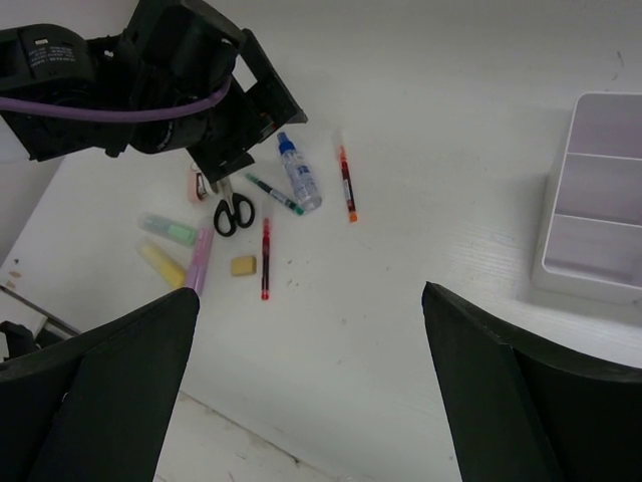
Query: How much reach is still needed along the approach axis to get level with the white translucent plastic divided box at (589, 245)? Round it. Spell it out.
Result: sixteen centimetres
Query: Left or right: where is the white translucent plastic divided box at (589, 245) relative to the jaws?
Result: right
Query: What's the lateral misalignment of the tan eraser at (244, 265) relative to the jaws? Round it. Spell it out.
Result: ten centimetres to the left
